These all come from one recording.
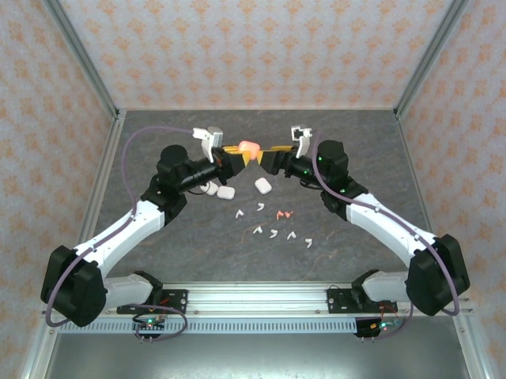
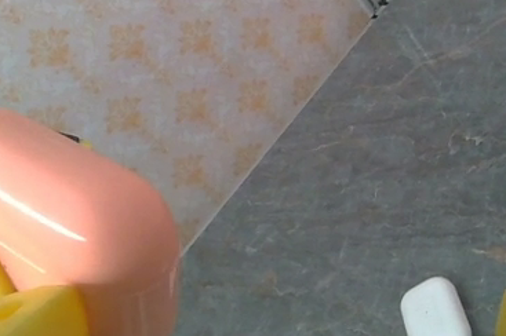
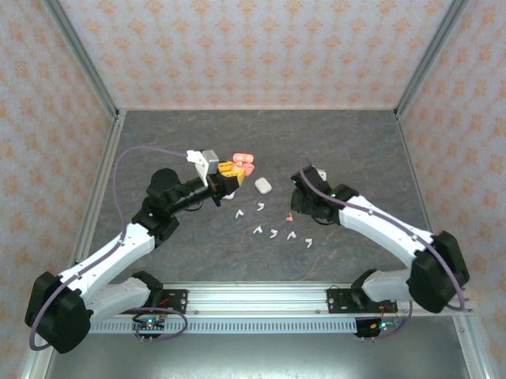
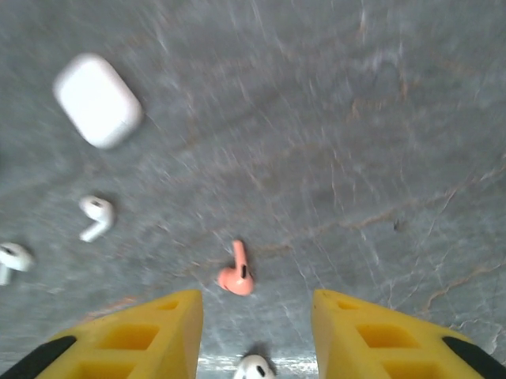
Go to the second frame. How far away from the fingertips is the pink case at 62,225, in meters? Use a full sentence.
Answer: The separation between the fingertips and the pink case at 62,225 measures 0.042 meters.
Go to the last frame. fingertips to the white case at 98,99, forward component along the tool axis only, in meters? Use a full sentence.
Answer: For the fingertips to be even with the white case at 98,99, the arm must advance 0.137 meters.
